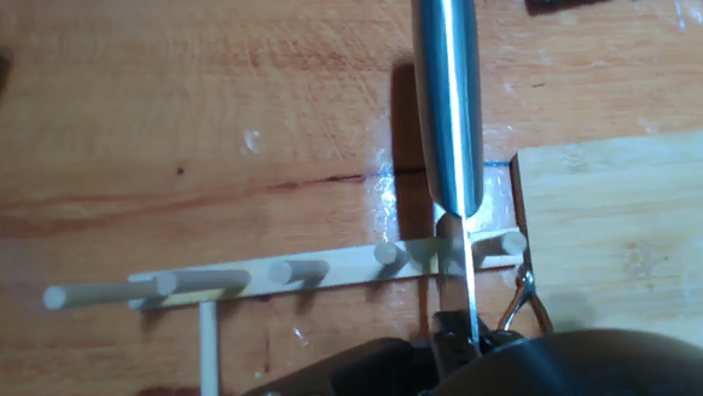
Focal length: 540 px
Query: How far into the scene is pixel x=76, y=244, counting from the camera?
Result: 32.6 cm from the camera.
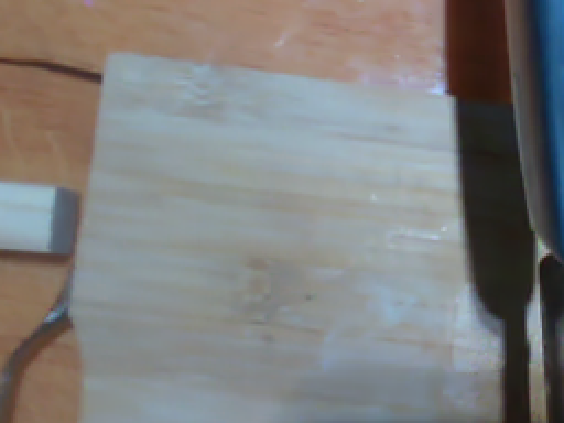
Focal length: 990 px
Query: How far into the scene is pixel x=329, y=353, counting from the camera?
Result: 28.4 cm from the camera.
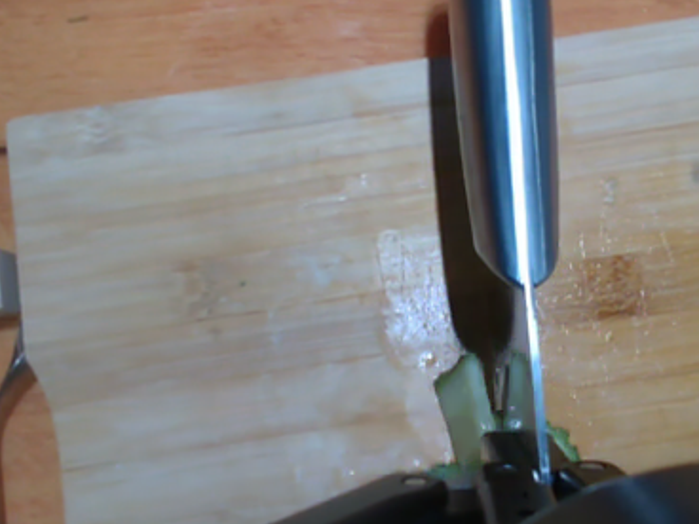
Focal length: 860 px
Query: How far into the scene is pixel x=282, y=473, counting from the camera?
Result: 25.3 cm from the camera.
